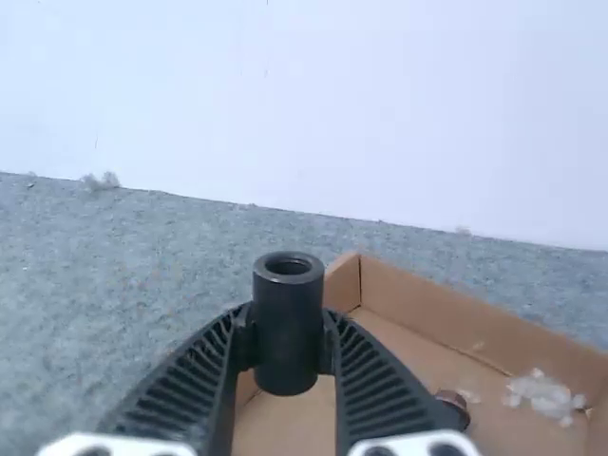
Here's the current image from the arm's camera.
Prompt: For this image, is the point at x=249, y=392 less than 400 mm away from the camera? Return a boolean.
Response: true

Prompt: Is the black sleeve located at x=287, y=286 or the point at x=194, y=224 the nearer one?
Response: The black sleeve located at x=287, y=286 is in front.

Prompt: If I'm looking through this camera, how far away is the point at x=313, y=394?
Response: It's 223 mm away.

Prompt: Roughly how far is the black sleeve located at x=287, y=286 from the point at x=99, y=369 in the actual scene?
Response: Estimated: 194 mm.

Prompt: So how much further back is the point at x=193, y=233 than the point at x=99, y=369, then?
Response: The point at x=193, y=233 is farther by 132 mm.

Prompt: depth from camera for the point at x=465, y=315
Response: About 233 mm from the camera.

Prompt: How far away from the viewer does the point at x=156, y=346 sit?
Response: I'd estimate 260 mm.

